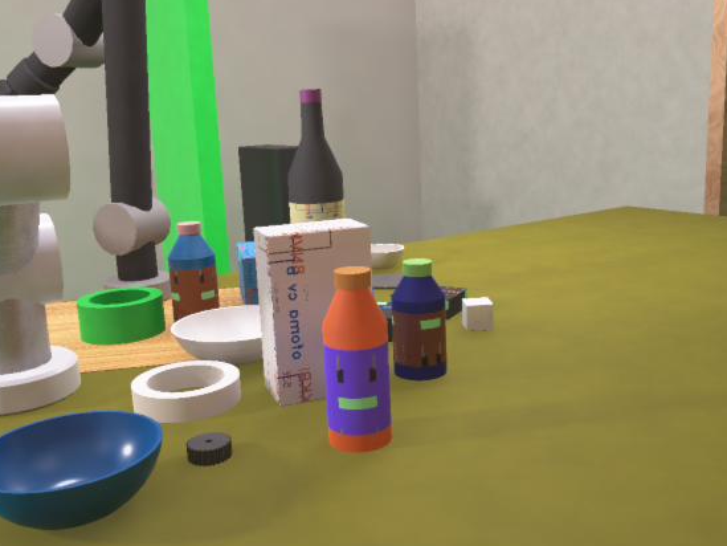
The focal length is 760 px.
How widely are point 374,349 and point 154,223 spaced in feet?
2.05

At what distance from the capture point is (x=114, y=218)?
3.626 feet

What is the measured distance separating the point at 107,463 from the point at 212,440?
0.08 metres

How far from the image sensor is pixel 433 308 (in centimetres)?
77.0

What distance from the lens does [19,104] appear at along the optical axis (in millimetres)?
626

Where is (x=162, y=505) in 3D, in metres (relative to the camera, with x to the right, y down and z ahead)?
(-0.147, 0.170, 0.561)

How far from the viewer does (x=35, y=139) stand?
0.62 metres

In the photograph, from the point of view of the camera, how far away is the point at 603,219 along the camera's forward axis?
1.72 m

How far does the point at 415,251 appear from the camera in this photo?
1454mm

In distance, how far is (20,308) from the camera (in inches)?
29.45

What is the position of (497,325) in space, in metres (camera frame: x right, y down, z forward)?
(0.169, 0.066, 0.959)

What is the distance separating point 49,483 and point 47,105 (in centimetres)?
30.4

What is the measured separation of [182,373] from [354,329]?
262mm

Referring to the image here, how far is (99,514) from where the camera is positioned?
20.60 inches

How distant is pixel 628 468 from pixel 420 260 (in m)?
0.30

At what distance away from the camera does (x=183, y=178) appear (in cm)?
276.6

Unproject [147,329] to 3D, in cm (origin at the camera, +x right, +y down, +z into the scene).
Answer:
(-27.3, 7.1, 96.5)
